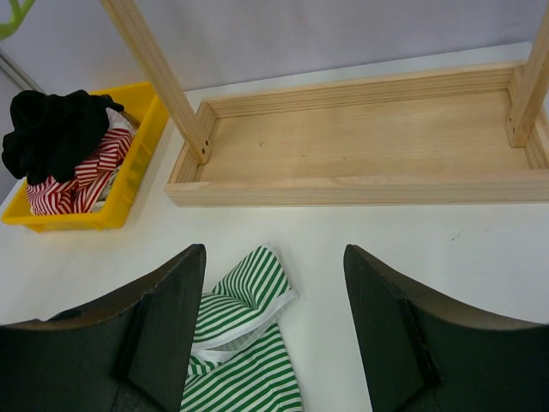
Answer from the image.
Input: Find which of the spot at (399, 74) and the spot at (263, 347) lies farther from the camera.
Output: spot at (399, 74)
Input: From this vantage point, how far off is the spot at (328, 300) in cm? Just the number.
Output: 44.2
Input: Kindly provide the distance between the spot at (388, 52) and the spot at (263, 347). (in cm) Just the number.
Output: 59.5
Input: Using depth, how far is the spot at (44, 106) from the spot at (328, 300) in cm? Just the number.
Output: 56.3
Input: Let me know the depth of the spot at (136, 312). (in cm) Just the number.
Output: 7.9
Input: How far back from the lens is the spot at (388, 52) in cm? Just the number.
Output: 66.7
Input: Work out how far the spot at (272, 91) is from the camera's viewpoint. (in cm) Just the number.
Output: 64.1
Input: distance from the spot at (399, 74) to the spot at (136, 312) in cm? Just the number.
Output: 60.9
